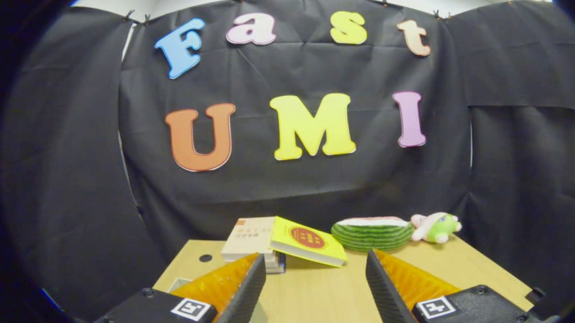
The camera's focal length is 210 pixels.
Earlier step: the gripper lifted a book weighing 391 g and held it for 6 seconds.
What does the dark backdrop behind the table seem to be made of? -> Black fabric
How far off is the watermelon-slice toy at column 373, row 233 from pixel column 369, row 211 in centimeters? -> 29.9
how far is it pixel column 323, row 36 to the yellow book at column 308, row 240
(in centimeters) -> 95.8
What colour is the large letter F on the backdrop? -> Blue
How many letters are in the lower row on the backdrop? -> There are three letters in the lower row.
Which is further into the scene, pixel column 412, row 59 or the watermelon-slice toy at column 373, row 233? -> pixel column 412, row 59
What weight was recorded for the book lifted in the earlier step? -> The book's recorded weight was 391 g.
